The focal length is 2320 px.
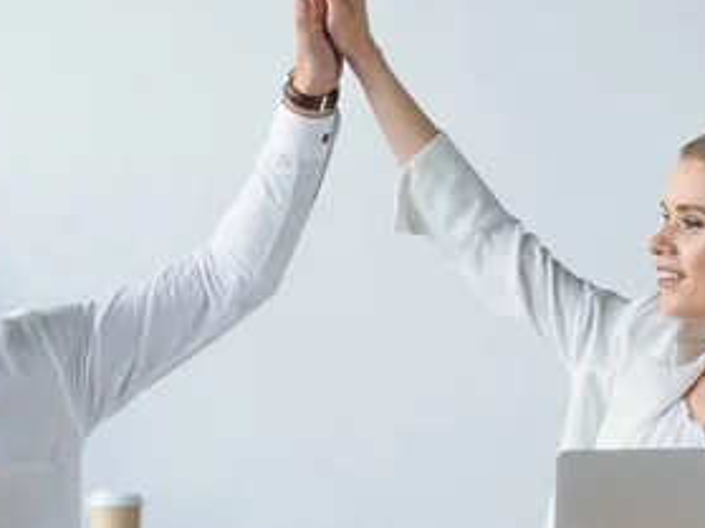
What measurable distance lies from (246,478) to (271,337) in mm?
281

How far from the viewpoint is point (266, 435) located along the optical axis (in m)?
4.57

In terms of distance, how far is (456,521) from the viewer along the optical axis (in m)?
4.57

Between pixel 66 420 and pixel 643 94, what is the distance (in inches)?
76.3

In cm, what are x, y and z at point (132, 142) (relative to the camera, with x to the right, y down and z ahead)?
(-43, -24, 455)

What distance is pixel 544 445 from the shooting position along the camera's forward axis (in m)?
4.58

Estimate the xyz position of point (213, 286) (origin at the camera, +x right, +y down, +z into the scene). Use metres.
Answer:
(-0.18, 0.03, 3.07)

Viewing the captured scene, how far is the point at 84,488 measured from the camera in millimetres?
4487

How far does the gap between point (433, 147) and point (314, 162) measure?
24cm

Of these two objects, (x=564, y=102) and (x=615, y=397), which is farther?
(x=564, y=102)

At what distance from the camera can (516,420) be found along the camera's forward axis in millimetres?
4582

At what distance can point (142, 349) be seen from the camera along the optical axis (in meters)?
3.06

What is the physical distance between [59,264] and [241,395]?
1.44 ft

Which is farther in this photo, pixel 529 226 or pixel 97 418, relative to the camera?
pixel 529 226

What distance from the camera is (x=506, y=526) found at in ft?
15.0

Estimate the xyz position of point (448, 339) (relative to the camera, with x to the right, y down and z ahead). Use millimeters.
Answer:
(189, 149, 4578)

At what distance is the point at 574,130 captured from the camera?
460cm

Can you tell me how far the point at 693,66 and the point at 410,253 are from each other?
68cm

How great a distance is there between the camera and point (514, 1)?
460 centimetres

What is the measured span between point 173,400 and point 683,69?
121cm
